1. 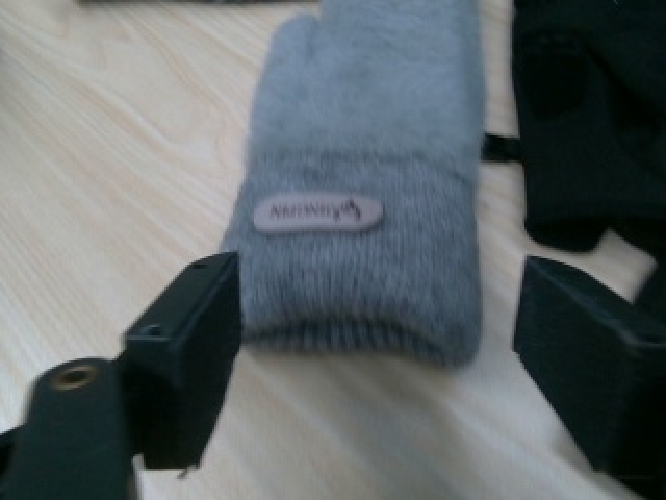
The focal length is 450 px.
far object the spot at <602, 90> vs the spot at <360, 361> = the spot at <602, 90>
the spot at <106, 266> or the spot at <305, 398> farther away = the spot at <106, 266>
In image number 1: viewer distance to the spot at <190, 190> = 7.3 in
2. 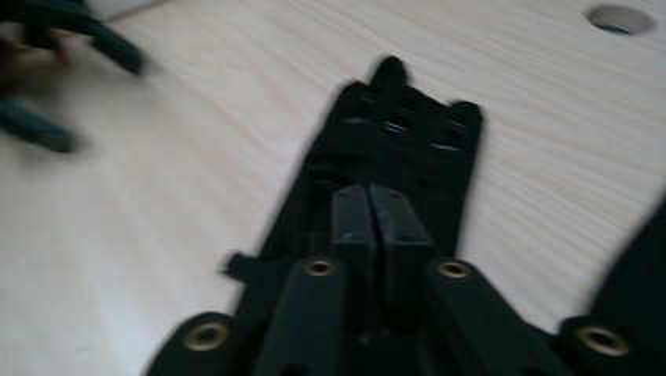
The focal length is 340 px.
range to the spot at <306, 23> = 11.7 in
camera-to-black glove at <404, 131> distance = 8.0 in
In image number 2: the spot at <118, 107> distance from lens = 9.8 in
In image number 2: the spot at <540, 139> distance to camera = 8.2 in
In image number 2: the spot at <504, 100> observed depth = 9.0 in
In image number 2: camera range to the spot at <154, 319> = 6.2 in
